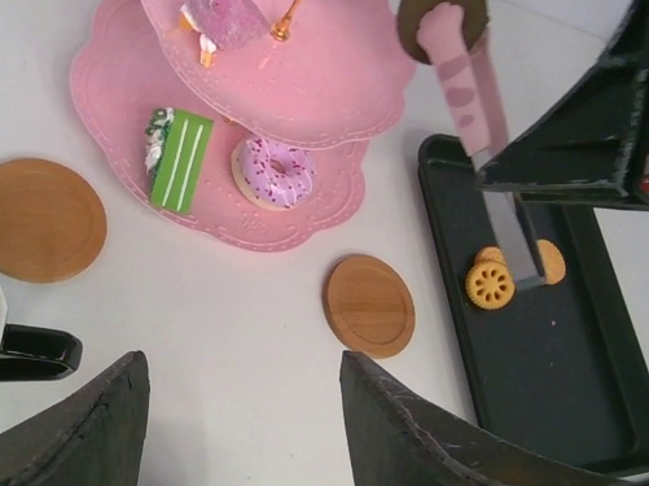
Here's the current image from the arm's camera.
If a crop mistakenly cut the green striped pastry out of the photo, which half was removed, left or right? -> left
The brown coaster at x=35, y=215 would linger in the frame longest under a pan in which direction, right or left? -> left
